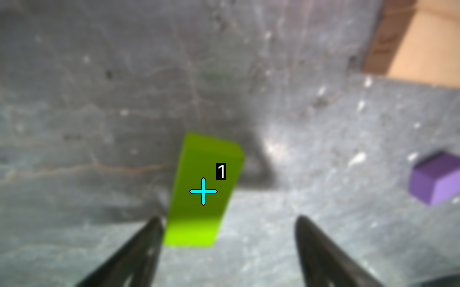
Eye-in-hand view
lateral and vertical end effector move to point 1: Left by 1 centimetre and up by 3 centimetres.
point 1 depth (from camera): 8 centimetres.
